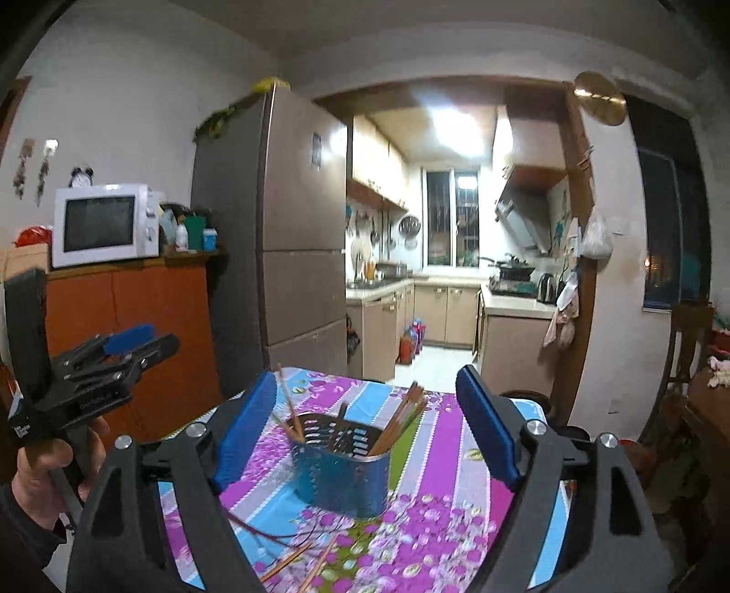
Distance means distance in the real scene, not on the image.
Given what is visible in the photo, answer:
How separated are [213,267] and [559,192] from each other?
216.9 centimetres

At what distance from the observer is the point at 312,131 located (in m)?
1.063

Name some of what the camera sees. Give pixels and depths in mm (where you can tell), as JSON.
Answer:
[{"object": "white microwave", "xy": [105, 224]}, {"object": "tall brown fridge", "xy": [291, 236], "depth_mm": 1060}, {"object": "orange cabinet", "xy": [171, 304], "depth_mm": 838}, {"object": "floral tablecloth", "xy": [438, 514], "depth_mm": 322}]

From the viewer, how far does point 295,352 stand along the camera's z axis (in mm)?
1131

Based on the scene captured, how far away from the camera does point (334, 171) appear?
1.263 meters

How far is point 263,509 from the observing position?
0.324 metres

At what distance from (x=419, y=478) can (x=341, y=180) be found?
1324 mm

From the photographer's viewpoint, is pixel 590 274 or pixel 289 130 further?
pixel 590 274

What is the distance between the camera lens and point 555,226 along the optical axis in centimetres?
170.8

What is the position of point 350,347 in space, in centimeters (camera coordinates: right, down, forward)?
(-11.3, 32.1, 195.7)

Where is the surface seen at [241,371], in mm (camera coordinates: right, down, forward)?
(-541, 302, 1101)

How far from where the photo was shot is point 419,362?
2783 mm

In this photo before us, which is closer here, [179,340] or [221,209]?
[179,340]

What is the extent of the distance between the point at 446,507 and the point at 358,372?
167.5 cm

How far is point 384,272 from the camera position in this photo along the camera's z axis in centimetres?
317.0

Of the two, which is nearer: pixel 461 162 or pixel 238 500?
pixel 238 500

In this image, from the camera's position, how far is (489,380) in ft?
5.337

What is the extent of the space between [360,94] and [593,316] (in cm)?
181.5
